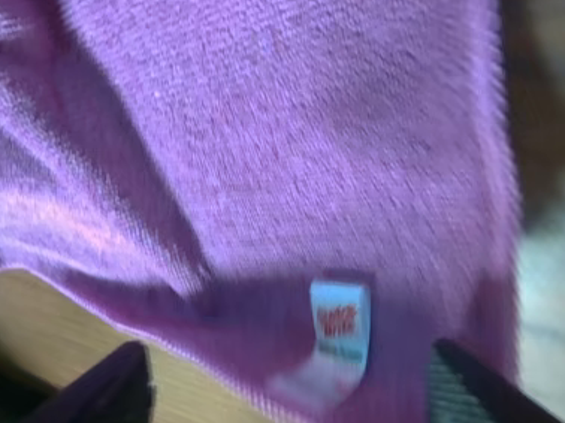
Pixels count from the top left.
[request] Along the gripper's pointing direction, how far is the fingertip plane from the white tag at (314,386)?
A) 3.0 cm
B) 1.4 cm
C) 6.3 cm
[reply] A)
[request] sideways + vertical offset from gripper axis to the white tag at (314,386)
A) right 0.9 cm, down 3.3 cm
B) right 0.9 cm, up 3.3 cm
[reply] A)
